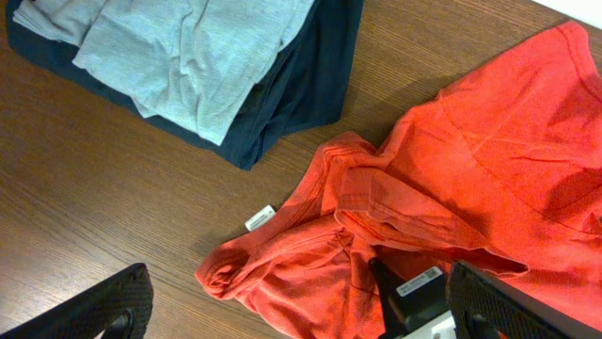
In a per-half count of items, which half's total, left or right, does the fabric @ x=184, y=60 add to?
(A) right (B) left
B
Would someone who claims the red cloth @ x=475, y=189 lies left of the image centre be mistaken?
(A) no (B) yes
B
